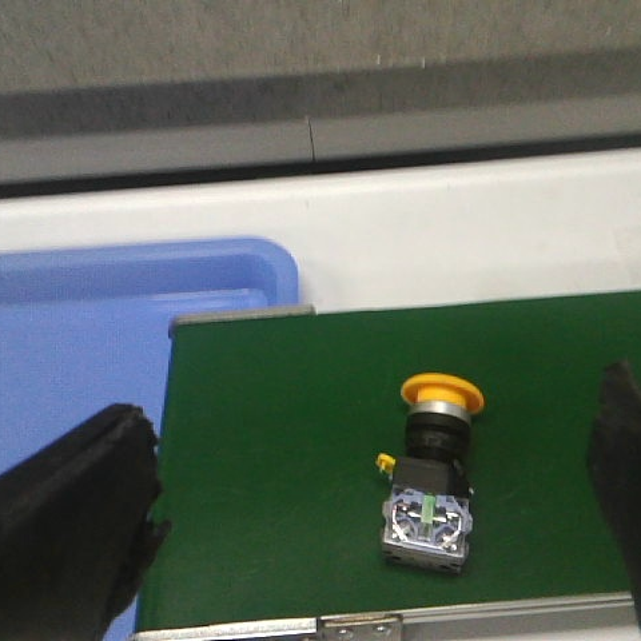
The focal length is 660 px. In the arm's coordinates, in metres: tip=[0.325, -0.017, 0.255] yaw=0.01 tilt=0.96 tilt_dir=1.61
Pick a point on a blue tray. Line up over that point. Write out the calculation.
Blue tray: at (55, 334)
Spot straight below the gripper: (374, 628)
Gap right in the image ≈ -0.201 m
Gap up in the image ≈ 0.172 m
Image right, in the arm's axes = (cos(yaw), sin(yaw)) = (cos(0.01), sin(0.01)) = (1.000, 0.010)
Image up, in the arm's axes = (-sin(yaw), cos(yaw)) = (-0.010, 1.000)
Move = gap right · image right + gap up · image up = -0.201 · (1.000, 0.010) + 0.172 · (-0.010, 1.000) = (-0.203, 0.170) m
Goal = tip + move = (0.325, -0.017) + (-0.203, 0.170) = (0.122, 0.153) m
Distance to move = √((-0.203)² + 0.170²) = 0.265 m
Lined up before the move (within 0.02 m)? 0.265 ≥ 0.02, so no
